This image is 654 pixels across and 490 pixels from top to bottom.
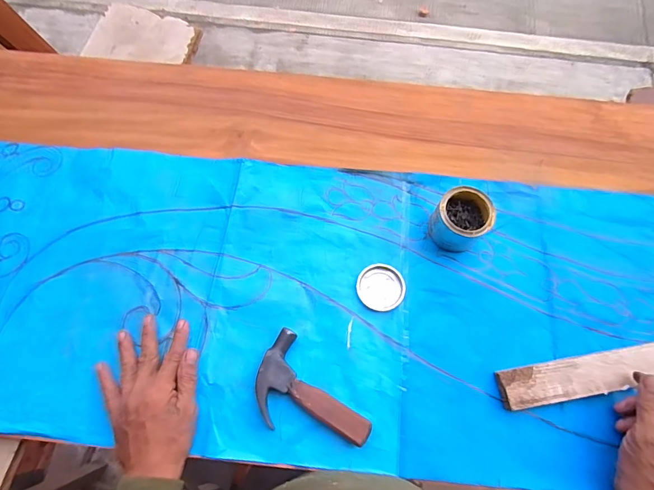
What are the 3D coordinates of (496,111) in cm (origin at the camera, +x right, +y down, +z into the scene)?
(27.8, -21.9, 62.6)

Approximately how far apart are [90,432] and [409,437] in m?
0.38

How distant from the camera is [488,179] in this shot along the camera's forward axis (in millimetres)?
592

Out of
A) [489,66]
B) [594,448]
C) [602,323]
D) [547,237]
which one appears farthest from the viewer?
[489,66]

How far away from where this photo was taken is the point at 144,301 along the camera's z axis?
512 mm

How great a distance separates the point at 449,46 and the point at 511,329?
1898 millimetres

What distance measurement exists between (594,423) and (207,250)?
0.54m

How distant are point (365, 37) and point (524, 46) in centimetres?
84.7

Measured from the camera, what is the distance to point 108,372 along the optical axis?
470 millimetres

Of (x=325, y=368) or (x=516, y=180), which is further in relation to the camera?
(x=516, y=180)

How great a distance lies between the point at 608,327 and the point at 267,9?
2.28 m

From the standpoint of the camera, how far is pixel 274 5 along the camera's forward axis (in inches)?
83.40

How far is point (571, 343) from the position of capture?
50.1 centimetres

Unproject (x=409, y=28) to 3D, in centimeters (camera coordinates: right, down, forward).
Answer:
(43.1, -113.8, 200.8)

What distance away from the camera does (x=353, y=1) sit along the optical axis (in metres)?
2.09

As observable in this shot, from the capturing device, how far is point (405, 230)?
55.9cm

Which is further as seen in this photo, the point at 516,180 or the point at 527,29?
the point at 527,29

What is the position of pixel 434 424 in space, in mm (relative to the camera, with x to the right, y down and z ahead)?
(130, 218, 464)

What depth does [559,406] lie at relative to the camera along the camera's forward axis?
1.542ft

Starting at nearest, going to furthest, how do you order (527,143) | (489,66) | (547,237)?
(547,237)
(527,143)
(489,66)

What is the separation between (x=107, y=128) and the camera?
61.7cm

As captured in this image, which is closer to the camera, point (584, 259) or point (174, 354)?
point (174, 354)

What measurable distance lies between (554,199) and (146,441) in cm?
62.9
